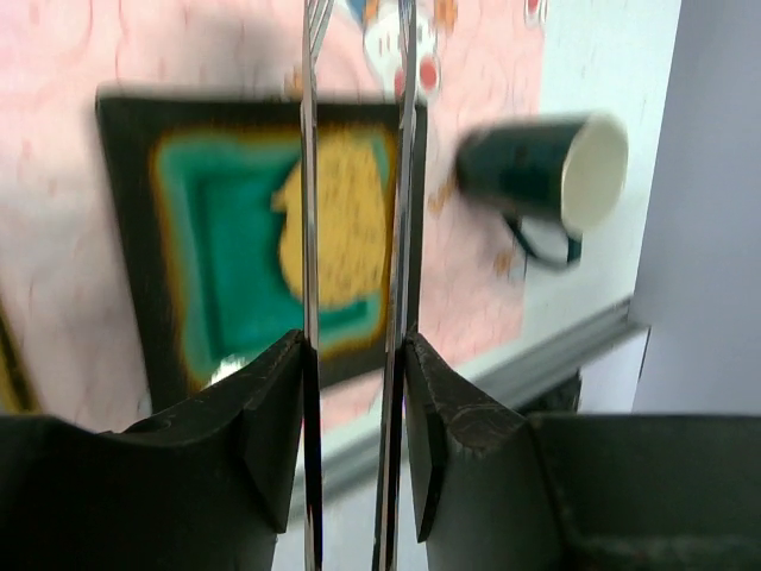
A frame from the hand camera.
the pink placemat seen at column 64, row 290 forward distance from tips along the gripper's pointing direction (cm) ... 7.5
the pink placemat left-right relation to gripper ... left
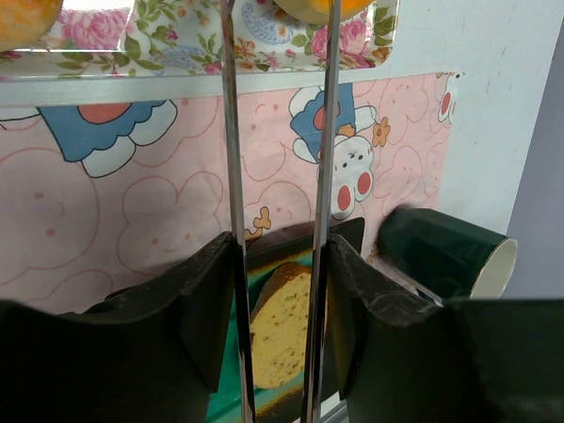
the bread seen at column 279, row 315 forward distance from tips along the gripper's pointing direction (cm) ... 2.5
the floral tray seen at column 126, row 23 left-right relation to gripper ... left
